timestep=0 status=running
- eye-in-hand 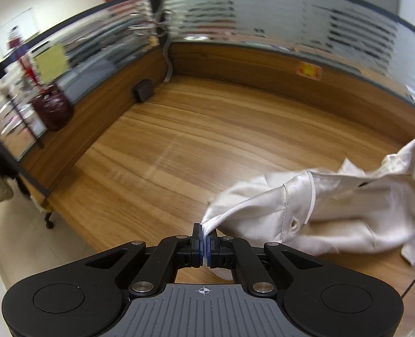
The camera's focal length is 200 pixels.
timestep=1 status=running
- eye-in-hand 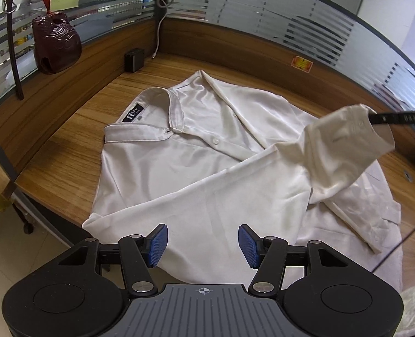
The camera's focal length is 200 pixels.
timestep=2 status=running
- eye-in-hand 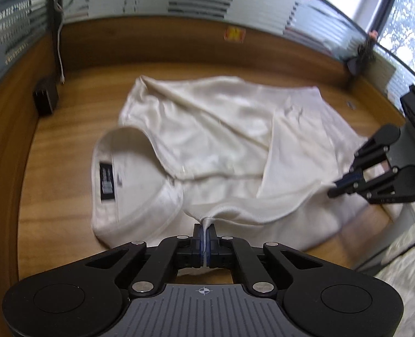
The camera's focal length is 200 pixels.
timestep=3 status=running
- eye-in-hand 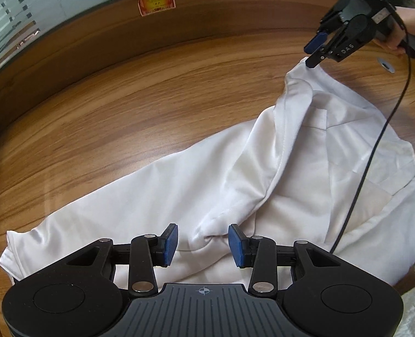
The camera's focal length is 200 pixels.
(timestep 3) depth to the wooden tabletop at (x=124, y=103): 259 mm.
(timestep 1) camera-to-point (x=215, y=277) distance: 202 mm.
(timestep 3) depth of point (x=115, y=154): 224 mm.
